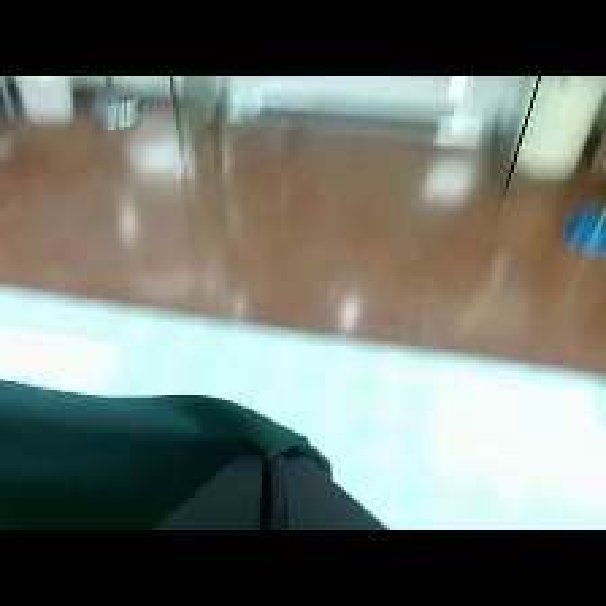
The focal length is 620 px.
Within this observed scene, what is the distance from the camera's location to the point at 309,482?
15.6cm

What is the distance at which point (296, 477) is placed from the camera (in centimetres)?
16.0
